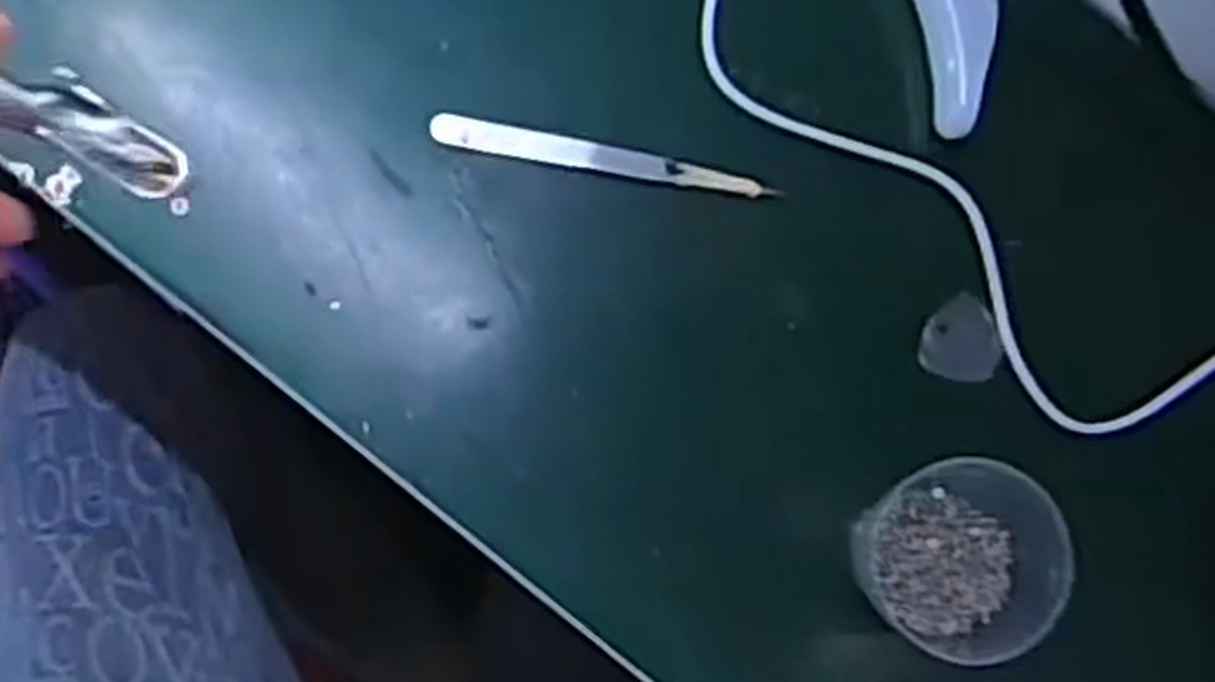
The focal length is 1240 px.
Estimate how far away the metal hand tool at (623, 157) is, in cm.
44.8
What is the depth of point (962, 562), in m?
0.40
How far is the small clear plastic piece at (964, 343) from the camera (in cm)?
45.6
